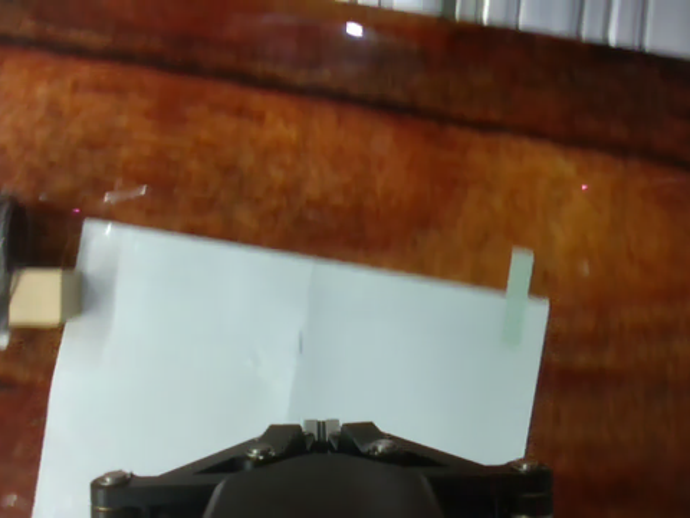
[request] Give me the depth of the point at column 30, row 170. Use meters.
[reply] around 0.409 m
[request] Camera-to-point at column 226, row 264 range in meters?
[reply] around 0.409 m
[request] If I drew a straight line from the point at column 226, row 264 to the point at column 69, row 456, how long would it be in meters?
[reply] around 0.157 m
[request] Distance of the point at column 97, row 361 relative to the point at column 30, row 170 in meters?
[reply] around 0.128 m
[request] I want to know how far the point at column 672, row 236 is from the camera. Use meters.
[reply] around 0.409 m
[request] Depth reading at the point at column 69, row 456 in meters?
[reply] around 0.410 m
